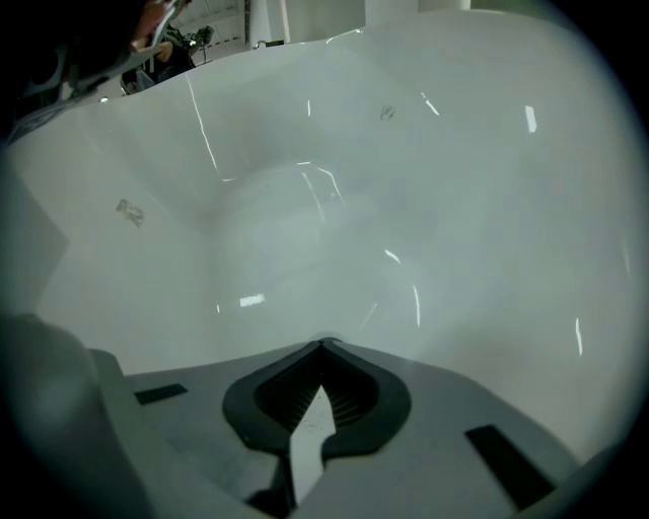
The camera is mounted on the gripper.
Query: Please tell me the depth of the tub floor at (304, 233) as seen from the camera. Tell me briefly.
Result: Along the camera's viewing axis, the tub floor at (304, 233) is 41.2 centimetres out.
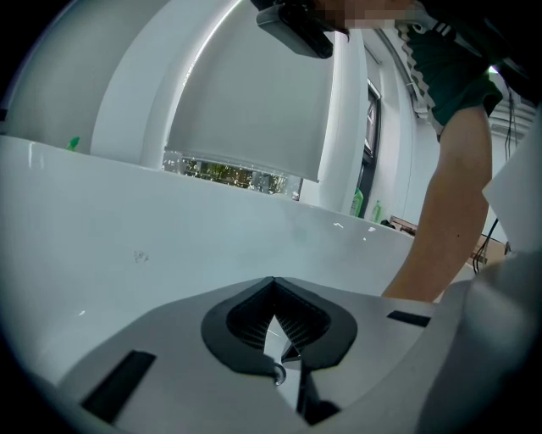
Query: Please tell me the depth of point (235, 198) as seen from the camera. Tell me briefly.
Result: Along the camera's viewing axis, point (235, 198) is 28.0 centimetres out.
